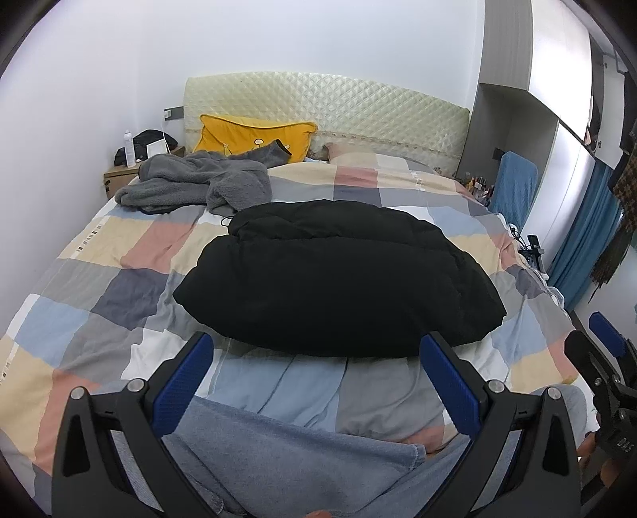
point (410, 91) farther than point (298, 251) by ... 74.7 cm
nearer to lens (point (386, 114) / point (172, 335)) ... Point (172, 335)
point (407, 133) vs point (430, 255) closest ... Point (430, 255)
point (243, 447) z-depth ... 22.3 cm
point (172, 335) ↔ point (430, 255) distance ... 44.8 cm
